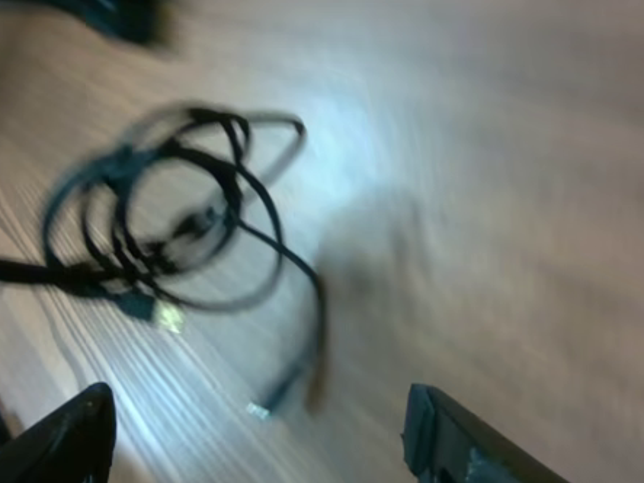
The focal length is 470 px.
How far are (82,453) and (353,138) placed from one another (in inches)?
12.82

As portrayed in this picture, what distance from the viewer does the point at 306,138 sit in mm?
391

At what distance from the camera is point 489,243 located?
0.309m

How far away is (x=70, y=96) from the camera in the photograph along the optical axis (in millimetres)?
577

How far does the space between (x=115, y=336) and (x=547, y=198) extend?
1.231 feet

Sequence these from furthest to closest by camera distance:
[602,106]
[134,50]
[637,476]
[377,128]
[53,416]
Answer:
1. [134,50]
2. [377,128]
3. [602,106]
4. [637,476]
5. [53,416]

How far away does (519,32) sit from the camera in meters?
0.335

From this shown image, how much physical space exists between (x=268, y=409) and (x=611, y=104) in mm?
298

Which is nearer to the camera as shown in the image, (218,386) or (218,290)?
(218,386)

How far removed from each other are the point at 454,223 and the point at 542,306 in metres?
0.072

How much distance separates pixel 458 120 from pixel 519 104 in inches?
1.51

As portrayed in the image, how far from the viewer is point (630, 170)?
0.287m

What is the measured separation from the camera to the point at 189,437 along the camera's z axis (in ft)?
1.206

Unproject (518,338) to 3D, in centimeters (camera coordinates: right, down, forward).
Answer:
(11.3, 5.6, 28.9)

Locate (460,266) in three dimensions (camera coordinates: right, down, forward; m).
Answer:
(0.087, 0.016, 0.313)

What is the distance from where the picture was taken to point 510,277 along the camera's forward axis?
299mm

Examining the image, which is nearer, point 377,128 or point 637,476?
point 637,476

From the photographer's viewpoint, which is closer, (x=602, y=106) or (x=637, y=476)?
(x=637, y=476)

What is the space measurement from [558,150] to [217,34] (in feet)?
1.129

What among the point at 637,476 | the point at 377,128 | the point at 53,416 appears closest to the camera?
the point at 53,416

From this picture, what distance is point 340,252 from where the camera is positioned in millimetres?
352

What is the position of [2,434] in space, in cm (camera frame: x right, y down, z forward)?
(-33.4, 20.3, 45.7)

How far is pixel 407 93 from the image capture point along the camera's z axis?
361mm
